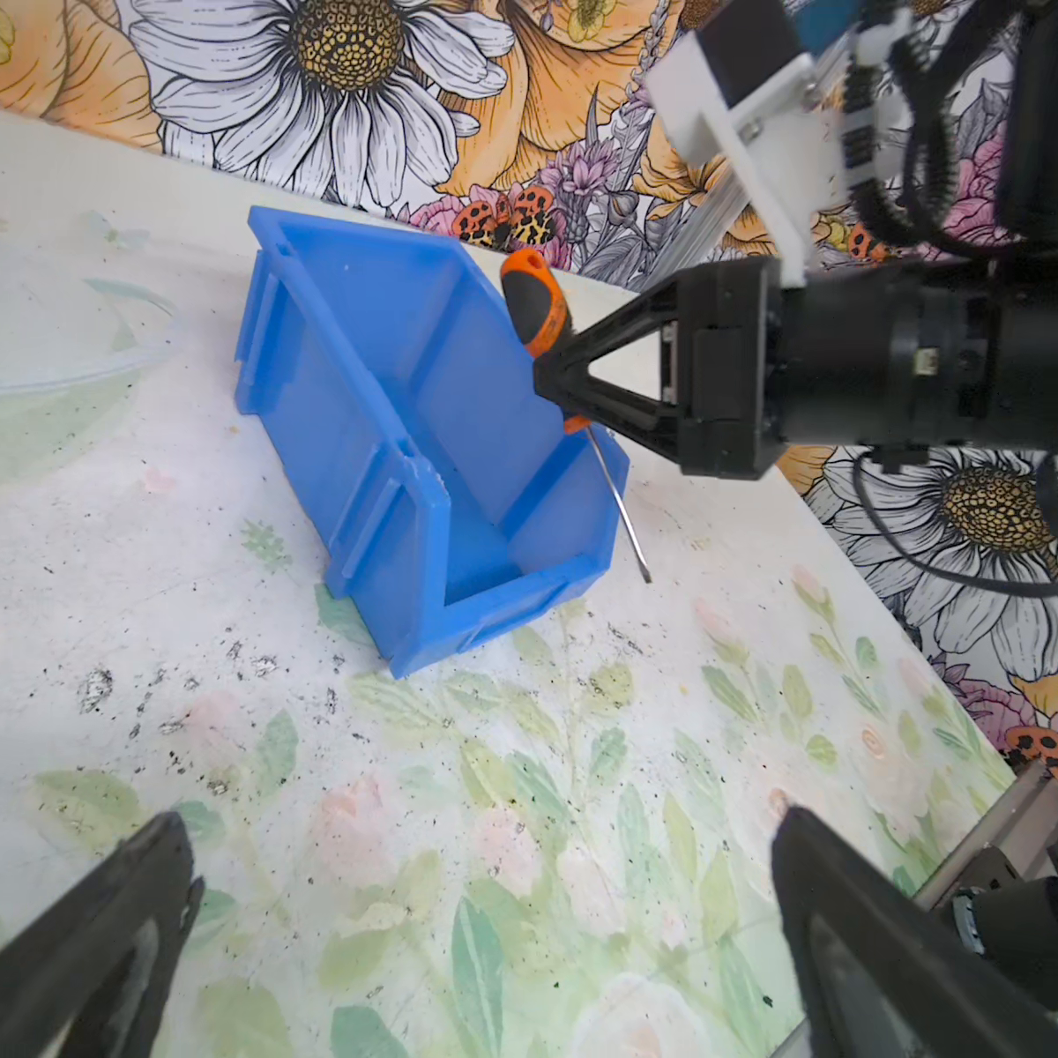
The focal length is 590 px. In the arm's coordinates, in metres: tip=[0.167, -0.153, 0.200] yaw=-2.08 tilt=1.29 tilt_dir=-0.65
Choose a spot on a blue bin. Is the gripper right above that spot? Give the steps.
Blue bin: at (404, 453)
Going straight down, the gripper lands at: (239, 1023)
Offset right in the picture ≈ 0.001 m
Offset up in the picture ≈ 0.179 m
Picture right, in the arm's axes = (cos(yaw), sin(yaw)) = (cos(-2.08), sin(-2.08)) = (-0.487, -0.873)
Picture up, in the arm's axes = (-sin(yaw), cos(yaw)) = (0.873, -0.487)
Move = offset right · picture right + offset up · picture up = 0.001 · (-0.487, -0.873) + 0.179 · (0.873, -0.487) = (0.156, -0.088) m
New position = tip + move = (0.167, -0.153) + (0.156, -0.088) = (0.323, -0.241) m
Length of the move = √(0.156² + (-0.088)²) = 0.179 m
Lined up (within 0.02 m)? 0.179 ≥ 0.02, so no
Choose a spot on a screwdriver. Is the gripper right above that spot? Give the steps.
Screwdriver: at (533, 292)
Going straight down, the gripper lands at: (239, 1023)
Offset right in the picture ≈ 0.029 m
Offset up in the picture ≈ 0.219 m
Picture right, in the arm's axes = (cos(yaw), sin(yaw)) = (cos(-2.08), sin(-2.08)) = (-0.487, -0.873)
Picture up, in the arm's axes = (-sin(yaw), cos(yaw)) = (0.873, -0.487)
Move = offset right · picture right + offset up · picture up = 0.029 · (-0.487, -0.873) + 0.219 · (0.873, -0.487) = (0.177, -0.132) m
New position = tip + move = (0.167, -0.153) + (0.177, -0.132) = (0.344, -0.285) m
Length of the move = √(0.177² + (-0.132)²) = 0.221 m
Lined up (within 0.02 m)? 0.221 ≥ 0.02, so no
